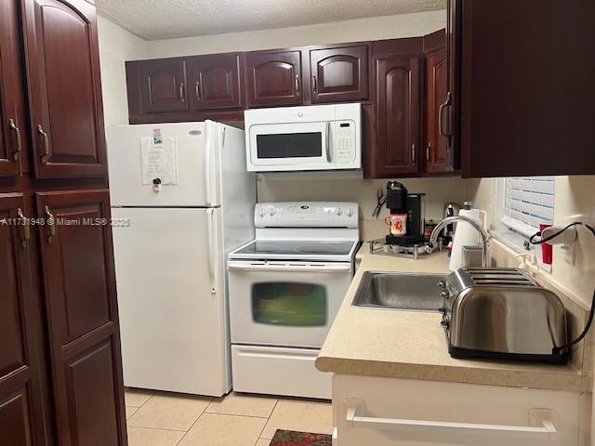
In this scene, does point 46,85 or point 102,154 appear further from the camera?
point 102,154

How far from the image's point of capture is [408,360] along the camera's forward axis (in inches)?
45.6

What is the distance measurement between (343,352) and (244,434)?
146cm

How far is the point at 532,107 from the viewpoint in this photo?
88cm

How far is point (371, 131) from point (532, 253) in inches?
61.4

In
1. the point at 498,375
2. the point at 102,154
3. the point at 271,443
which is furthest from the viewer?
the point at 271,443

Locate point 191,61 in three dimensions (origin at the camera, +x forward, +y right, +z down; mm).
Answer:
(2971, -708, -1083)

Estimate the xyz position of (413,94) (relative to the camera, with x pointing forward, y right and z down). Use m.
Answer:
(2.72, 0.71, -0.79)

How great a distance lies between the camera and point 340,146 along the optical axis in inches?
110

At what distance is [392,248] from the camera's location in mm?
2678

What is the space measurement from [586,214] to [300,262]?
1.72 meters

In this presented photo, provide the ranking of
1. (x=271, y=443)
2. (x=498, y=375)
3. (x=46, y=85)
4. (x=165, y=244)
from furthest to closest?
(x=165, y=244), (x=271, y=443), (x=46, y=85), (x=498, y=375)

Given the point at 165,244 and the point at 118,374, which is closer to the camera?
the point at 118,374

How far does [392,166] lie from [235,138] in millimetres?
1029

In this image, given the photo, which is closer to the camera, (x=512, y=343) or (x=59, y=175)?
(x=512, y=343)

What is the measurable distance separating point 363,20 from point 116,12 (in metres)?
1.63

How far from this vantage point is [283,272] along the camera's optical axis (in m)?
2.64

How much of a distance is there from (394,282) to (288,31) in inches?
80.1

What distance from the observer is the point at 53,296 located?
147 centimetres

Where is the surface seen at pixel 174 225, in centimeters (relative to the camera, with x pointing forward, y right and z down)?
(264, -74, 1)

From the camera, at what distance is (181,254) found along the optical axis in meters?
2.66

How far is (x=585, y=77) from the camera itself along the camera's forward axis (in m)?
0.87

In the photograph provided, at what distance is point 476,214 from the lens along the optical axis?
2168 mm
